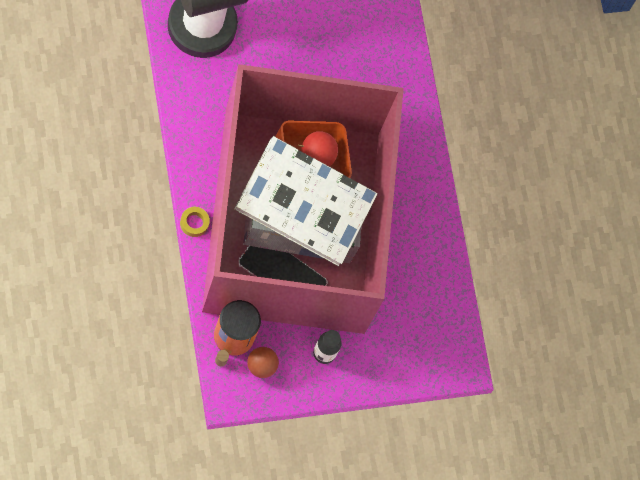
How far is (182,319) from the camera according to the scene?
516.5 centimetres

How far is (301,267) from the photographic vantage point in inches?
173.83

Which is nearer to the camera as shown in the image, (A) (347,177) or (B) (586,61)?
(A) (347,177)

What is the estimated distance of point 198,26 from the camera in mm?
4461

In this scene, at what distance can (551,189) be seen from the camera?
5379mm

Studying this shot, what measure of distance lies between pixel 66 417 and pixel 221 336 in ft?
2.876

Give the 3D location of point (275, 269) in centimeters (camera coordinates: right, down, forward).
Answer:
(-8.1, 5.4, 440.7)

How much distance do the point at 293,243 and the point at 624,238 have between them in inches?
50.29

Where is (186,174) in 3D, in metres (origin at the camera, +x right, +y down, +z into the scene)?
(-0.247, -0.121, 4.453)

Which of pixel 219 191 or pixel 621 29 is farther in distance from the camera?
pixel 621 29

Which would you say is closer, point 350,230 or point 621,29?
point 350,230

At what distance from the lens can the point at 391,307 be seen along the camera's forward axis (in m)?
4.427

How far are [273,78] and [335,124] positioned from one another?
5.87 inches

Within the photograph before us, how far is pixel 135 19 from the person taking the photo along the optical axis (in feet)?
17.612

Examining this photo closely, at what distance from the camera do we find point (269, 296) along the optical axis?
4.246 meters

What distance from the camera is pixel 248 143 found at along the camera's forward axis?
4486mm

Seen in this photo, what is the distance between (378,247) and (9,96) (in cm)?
129.0
